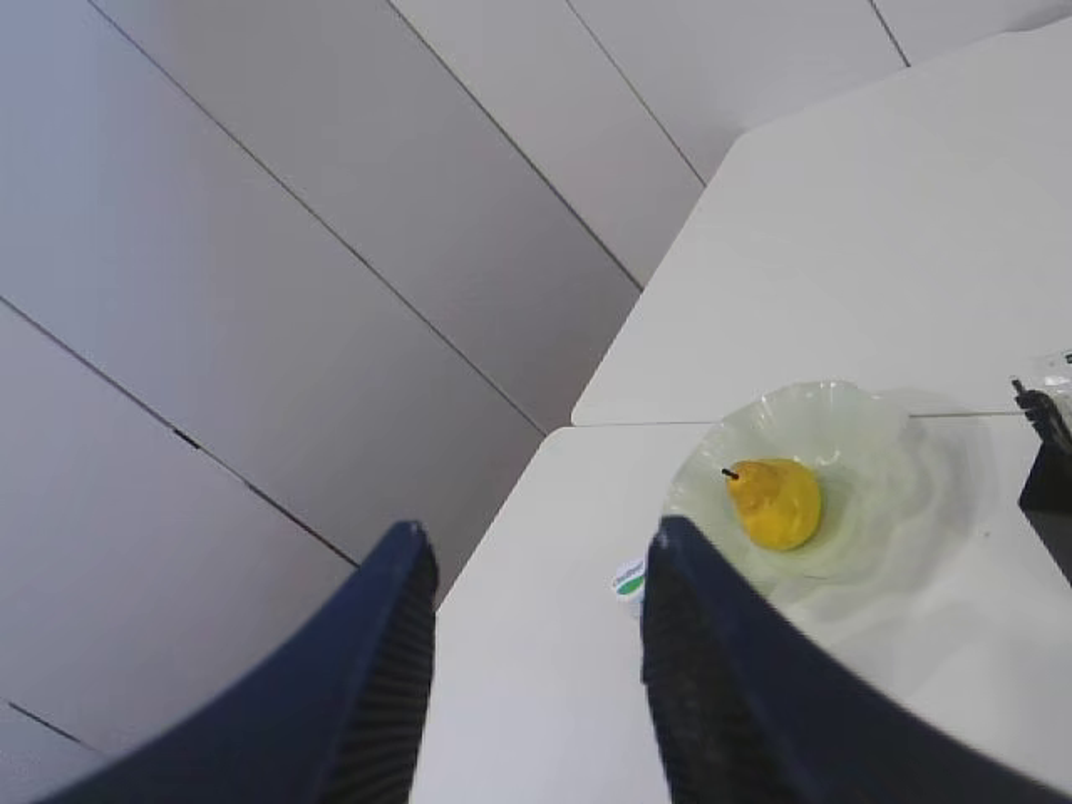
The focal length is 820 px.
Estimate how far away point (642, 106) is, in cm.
142.1
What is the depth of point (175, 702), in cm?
122.2
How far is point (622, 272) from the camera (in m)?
1.819
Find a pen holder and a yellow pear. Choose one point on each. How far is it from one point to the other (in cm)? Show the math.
Pen holder: pixel (1047, 489), depth ≈ 46.2 cm
Yellow pear: pixel (776, 494), depth ≈ 64.1 cm
Difference in the image plane ≈ 10.4 cm
Depth difference = 64.1 - 46.2 = 17.9 cm
Total distance = sqrt(difference in the image plane^2 + depth difference^2) = sqrt(10.4^2 + 17.9^2) = 20.7 cm
